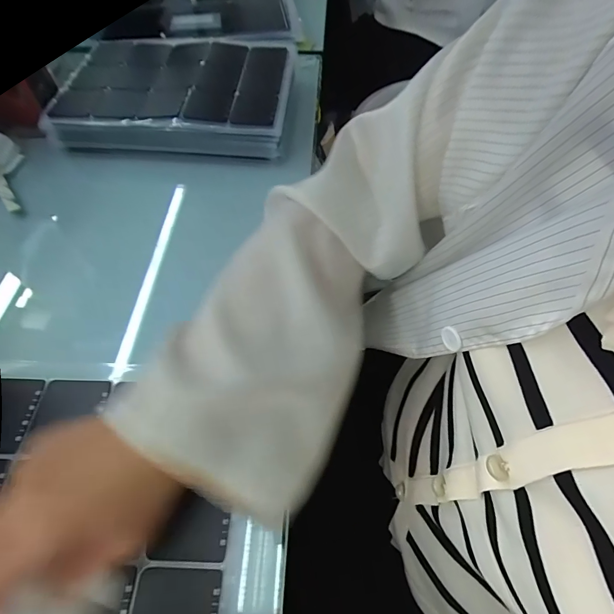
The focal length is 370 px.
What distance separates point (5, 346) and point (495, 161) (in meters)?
1.590

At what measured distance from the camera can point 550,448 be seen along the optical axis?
0.581ft

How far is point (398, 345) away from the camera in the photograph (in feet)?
1.046

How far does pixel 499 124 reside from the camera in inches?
7.93

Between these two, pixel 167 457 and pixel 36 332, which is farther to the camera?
pixel 36 332

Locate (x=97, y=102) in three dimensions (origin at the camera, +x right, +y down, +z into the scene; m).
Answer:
(-0.263, -0.257, 0.464)

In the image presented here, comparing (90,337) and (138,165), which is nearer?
(138,165)

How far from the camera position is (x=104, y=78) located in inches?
19.65

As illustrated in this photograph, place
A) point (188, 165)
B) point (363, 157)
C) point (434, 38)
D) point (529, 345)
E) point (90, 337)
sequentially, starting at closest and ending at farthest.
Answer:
point (529, 345) → point (363, 157) → point (188, 165) → point (434, 38) → point (90, 337)

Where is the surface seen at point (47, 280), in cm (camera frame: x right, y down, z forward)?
(-75.3, -7.8, 107.1)

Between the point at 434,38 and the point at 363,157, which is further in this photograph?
the point at 434,38

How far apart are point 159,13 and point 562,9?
2.376 ft

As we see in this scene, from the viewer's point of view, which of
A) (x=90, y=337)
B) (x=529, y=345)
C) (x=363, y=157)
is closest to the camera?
(x=529, y=345)

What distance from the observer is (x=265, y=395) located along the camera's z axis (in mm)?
224

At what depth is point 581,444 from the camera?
0.547 feet

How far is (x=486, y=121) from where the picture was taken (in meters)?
0.206

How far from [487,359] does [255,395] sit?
0.463 feet

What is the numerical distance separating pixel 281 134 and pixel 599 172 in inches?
12.51

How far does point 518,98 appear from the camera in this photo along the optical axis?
0.634ft

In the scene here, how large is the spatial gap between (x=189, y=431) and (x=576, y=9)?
28.8 cm

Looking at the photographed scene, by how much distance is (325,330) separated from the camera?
252 mm

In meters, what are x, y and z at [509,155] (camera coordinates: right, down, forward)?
(0.112, -0.083, 0.203)

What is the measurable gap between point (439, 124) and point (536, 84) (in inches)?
2.09
